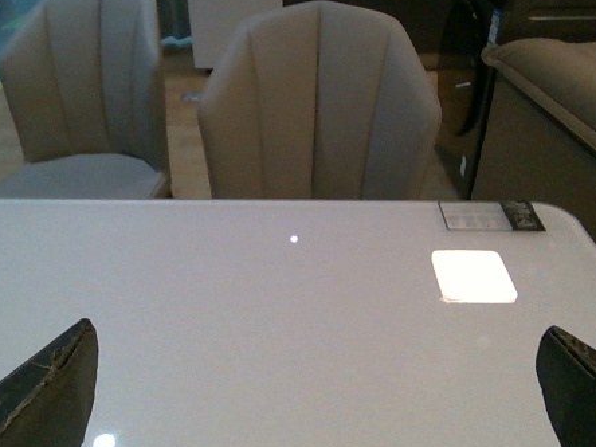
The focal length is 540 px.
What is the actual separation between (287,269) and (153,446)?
0.291 metres

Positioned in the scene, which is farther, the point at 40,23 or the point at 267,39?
the point at 40,23

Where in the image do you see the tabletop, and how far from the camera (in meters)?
(286,312), 0.630 meters

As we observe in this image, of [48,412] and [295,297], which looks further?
[295,297]

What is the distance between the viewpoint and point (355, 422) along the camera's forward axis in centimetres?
50.1

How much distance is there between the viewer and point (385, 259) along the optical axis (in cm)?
71.7

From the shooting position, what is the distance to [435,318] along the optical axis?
624 millimetres

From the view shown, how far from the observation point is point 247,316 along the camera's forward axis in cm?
62.1

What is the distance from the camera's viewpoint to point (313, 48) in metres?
1.018

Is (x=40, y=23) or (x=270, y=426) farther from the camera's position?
(x=40, y=23)

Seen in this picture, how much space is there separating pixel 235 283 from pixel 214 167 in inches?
15.12

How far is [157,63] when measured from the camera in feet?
4.073

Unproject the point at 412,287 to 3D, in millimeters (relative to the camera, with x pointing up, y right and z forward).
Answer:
(-80, 141, 670)

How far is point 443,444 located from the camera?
1.586ft

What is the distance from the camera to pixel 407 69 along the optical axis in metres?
0.979

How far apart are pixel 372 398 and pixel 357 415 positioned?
26 millimetres

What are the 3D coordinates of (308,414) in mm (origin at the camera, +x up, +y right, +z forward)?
(-181, 9, 508)

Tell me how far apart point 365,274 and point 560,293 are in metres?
0.236
